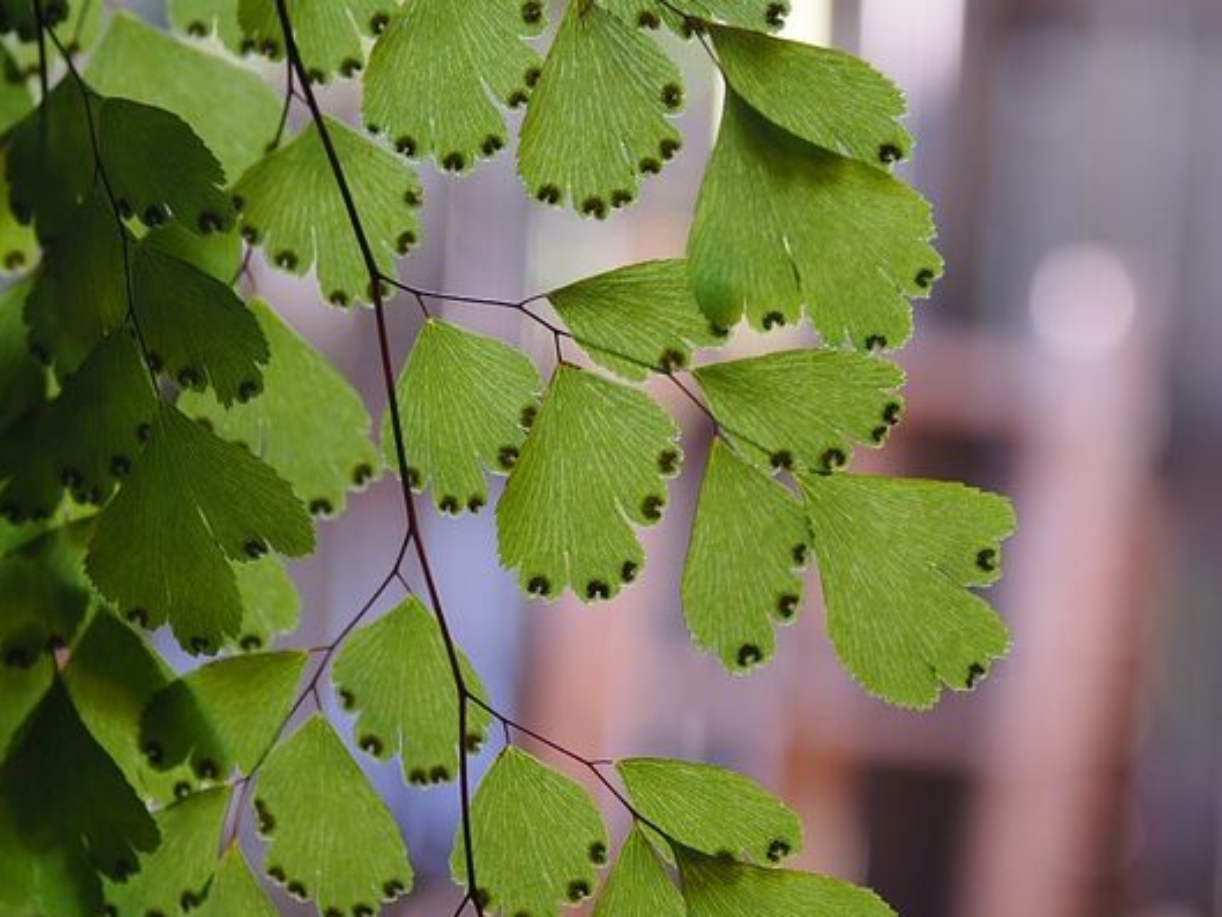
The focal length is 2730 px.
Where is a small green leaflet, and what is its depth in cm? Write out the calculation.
Pixel: (807, 236)
Endpoints: (705, 176), (922, 294)
Size in the image = √((922 - 705)² + (294 - 176)²) = 247 px
Real size ≈ 1.5 cm
Distance = focal length × real size / size in the image = 2730 × 1.5 / 247 = 16.6 cm
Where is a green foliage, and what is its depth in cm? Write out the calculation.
Pixel: (585, 488)
Endpoints: (550, 597), (620, 384)
Size in the image = √((620 - 550)² + (597 - 384)²) = 224 px
Real size ≈ 1.4 cm
Distance = focal length × real size / size in the image = 2730 × 1.4 / 224 = 17.1 cm
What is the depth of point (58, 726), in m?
0.17
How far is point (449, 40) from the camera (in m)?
0.17
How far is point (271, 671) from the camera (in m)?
0.18
